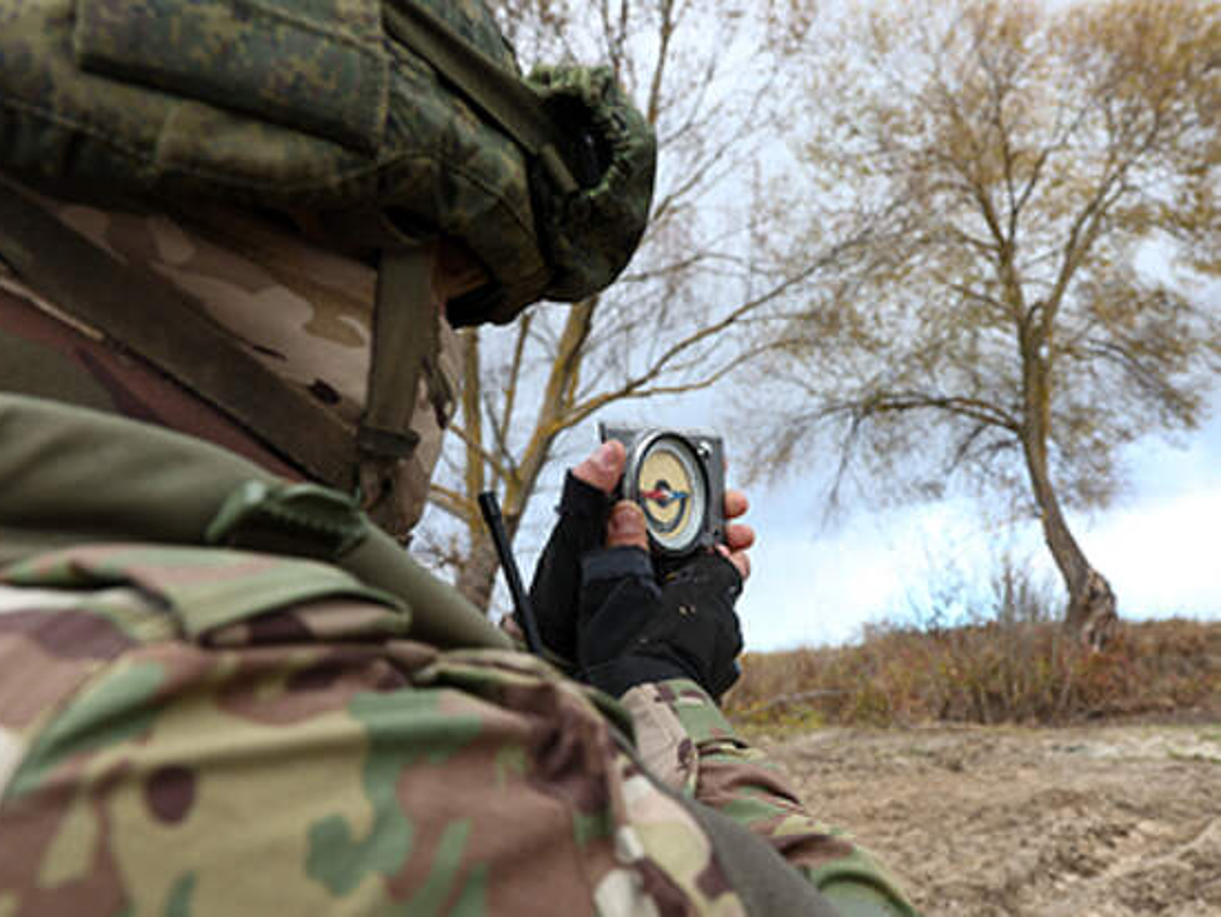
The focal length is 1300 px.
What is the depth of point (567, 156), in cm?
66.1
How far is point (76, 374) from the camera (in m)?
0.526
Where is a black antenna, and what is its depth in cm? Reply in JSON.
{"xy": [509, 569], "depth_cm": 76.6}
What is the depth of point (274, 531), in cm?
48.0
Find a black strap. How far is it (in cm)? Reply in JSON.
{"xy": [398, 351], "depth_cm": 59.9}
